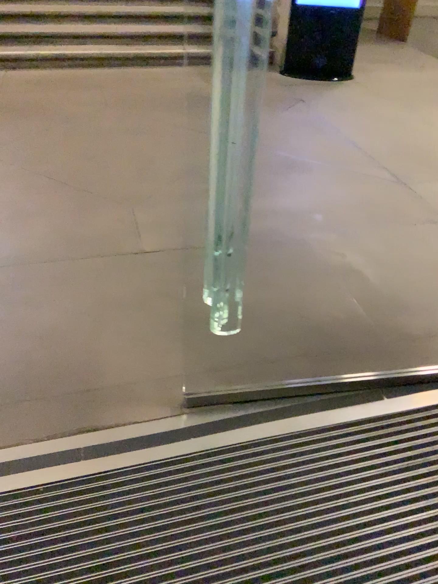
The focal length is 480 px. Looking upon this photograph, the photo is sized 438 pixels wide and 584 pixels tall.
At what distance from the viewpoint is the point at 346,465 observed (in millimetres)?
1540

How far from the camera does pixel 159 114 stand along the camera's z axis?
4.07 meters

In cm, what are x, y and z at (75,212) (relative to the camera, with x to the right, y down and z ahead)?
(-81, -42, 273)

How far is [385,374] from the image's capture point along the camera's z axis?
186cm

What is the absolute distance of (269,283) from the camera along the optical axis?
7.52 feet

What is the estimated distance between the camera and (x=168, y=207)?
2822 millimetres

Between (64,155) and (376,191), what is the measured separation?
2127 mm

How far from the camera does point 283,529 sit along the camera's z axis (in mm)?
1369

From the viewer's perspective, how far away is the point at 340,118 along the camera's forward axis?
4320 mm

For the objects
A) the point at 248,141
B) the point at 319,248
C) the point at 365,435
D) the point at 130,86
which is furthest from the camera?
the point at 130,86

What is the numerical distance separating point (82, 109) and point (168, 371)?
10.2ft

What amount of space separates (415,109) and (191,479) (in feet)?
14.1

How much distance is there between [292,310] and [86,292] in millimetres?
922

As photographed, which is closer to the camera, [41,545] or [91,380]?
[41,545]

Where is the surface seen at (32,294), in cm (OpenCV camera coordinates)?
(-83, 4, 214)

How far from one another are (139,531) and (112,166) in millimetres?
2442

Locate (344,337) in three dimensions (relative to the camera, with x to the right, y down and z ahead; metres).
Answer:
(0.53, 0.22, 2.02)

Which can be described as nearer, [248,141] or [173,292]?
[248,141]

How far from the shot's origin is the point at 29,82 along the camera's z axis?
15.8 ft

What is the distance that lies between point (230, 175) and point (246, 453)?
2.89 feet

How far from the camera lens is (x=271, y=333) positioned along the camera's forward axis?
2.01 m

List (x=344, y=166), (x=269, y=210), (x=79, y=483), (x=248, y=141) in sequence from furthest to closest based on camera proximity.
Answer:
(x=344, y=166) > (x=269, y=210) > (x=79, y=483) > (x=248, y=141)

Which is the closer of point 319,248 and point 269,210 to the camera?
point 319,248
